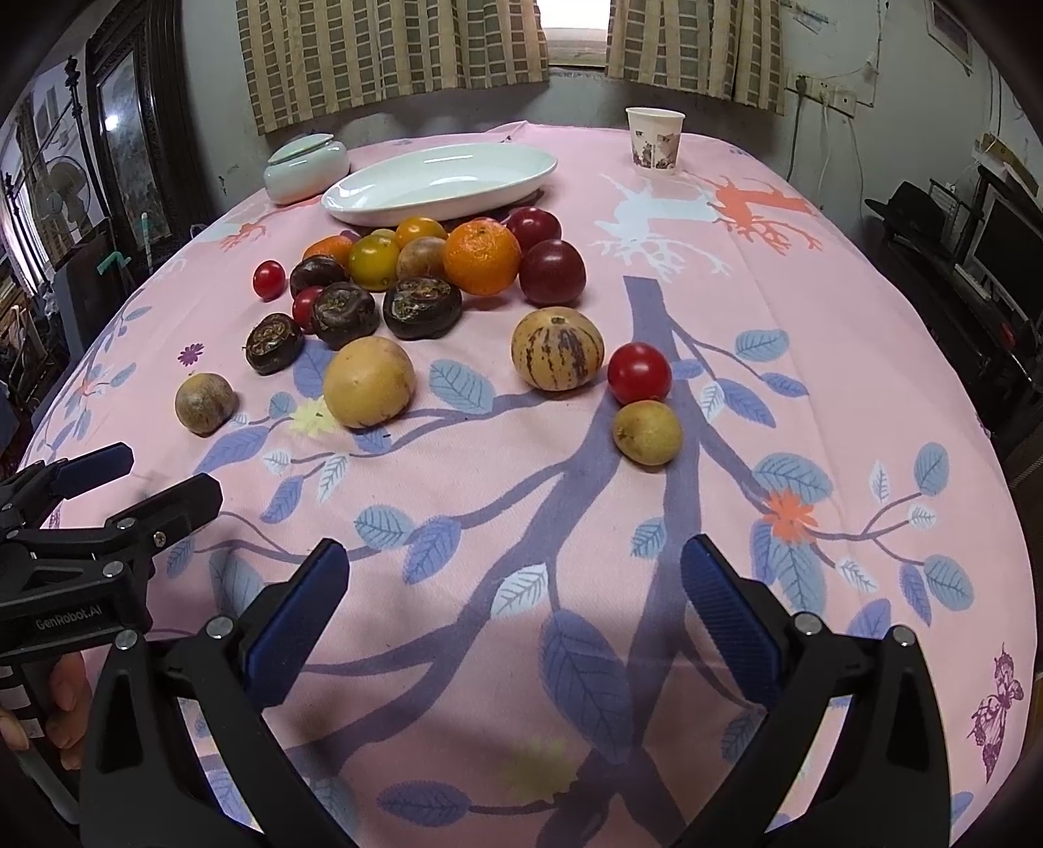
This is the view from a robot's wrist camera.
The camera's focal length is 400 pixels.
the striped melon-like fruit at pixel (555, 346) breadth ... 0.041 m.
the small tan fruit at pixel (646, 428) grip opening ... 0.027 m.
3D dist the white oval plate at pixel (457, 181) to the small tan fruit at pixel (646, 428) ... 0.401 m.
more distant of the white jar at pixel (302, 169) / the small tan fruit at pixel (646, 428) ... The white jar.
